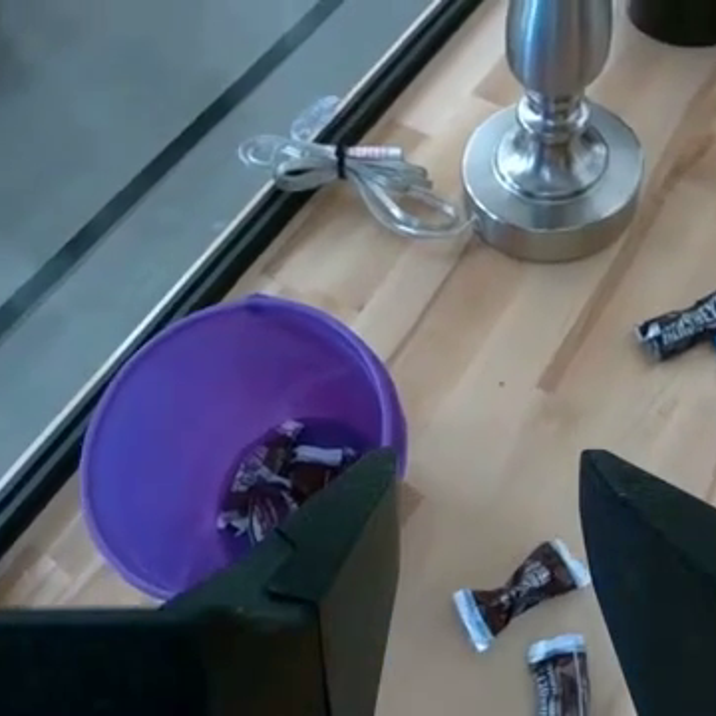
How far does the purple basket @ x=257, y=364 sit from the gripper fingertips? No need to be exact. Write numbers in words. Twenty-eight centimetres.
